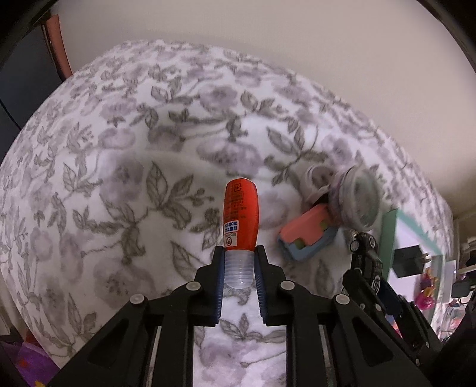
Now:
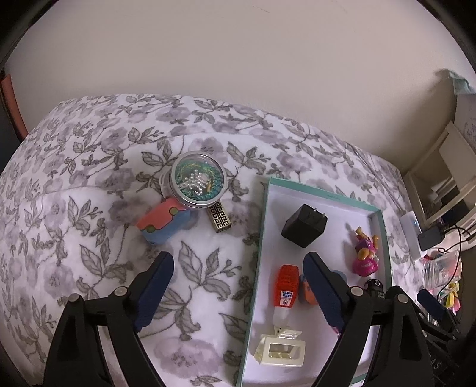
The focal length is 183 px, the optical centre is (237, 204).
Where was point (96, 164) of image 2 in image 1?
[196, 124]
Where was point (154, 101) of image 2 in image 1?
[263, 67]
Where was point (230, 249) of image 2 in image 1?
hidden
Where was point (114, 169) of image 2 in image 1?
[228, 140]
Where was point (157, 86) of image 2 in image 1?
[266, 51]
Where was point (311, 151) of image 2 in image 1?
[409, 182]
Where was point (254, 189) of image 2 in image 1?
hidden
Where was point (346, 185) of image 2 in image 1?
[425, 223]
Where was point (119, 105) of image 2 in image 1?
[216, 58]
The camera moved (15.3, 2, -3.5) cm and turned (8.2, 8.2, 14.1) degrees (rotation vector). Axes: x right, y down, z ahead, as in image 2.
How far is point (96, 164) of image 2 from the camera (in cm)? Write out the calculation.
In image 1: (196, 124)
Lens distortion: too large to triangulate
Estimated depth: about 25.8 cm
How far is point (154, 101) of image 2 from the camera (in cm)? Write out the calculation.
In image 1: (263, 67)
Lens distortion: too large to triangulate
Estimated depth: about 37.4 cm
